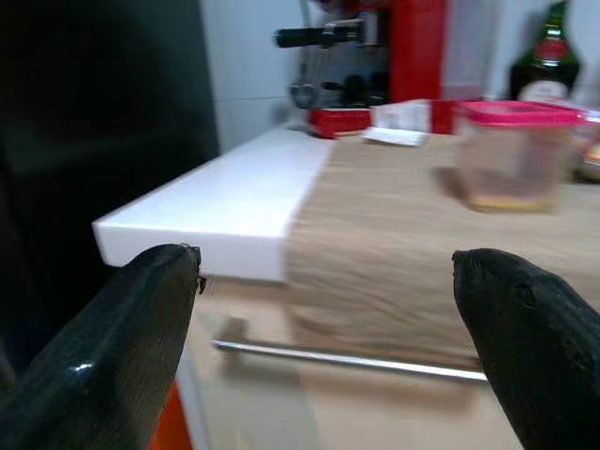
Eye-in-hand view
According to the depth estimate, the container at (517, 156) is 0.245 meters from the camera.
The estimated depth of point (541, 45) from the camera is 0.561 meters.
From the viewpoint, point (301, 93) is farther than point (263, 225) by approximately 0.321 meters.
